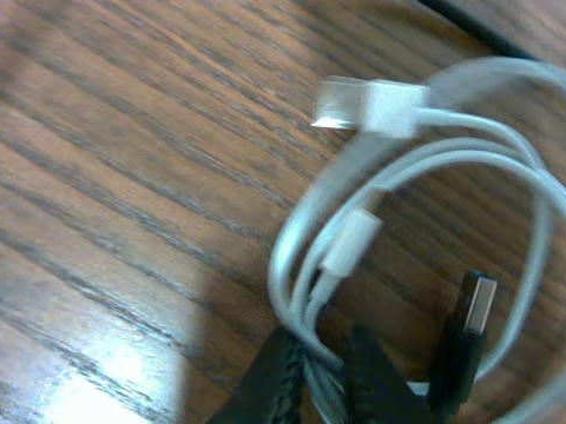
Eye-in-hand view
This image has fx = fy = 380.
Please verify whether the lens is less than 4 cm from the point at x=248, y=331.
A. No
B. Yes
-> A.
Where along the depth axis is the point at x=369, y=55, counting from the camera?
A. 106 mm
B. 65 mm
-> A.
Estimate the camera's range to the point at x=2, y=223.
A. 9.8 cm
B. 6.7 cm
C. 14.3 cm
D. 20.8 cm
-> A.
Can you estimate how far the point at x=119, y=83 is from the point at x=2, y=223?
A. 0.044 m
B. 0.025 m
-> A.
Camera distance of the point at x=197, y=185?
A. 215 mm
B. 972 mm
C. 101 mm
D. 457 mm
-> C.
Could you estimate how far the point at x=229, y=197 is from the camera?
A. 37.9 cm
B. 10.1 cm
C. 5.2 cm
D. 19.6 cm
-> B.
